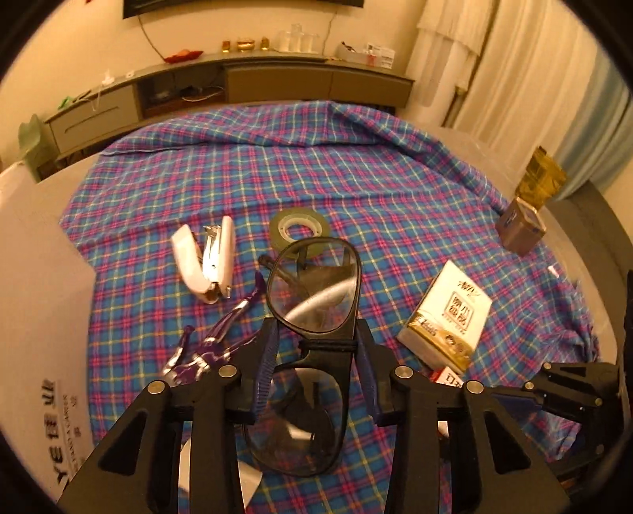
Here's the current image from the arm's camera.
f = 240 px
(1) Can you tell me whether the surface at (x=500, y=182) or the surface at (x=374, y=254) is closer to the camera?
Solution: the surface at (x=374, y=254)
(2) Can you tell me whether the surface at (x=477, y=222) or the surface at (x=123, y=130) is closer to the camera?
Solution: the surface at (x=477, y=222)
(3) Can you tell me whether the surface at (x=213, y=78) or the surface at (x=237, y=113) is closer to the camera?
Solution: the surface at (x=237, y=113)
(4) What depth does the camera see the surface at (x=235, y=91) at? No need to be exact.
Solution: around 977 millimeters
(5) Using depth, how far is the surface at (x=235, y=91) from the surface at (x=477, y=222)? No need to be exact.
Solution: around 1254 millimeters
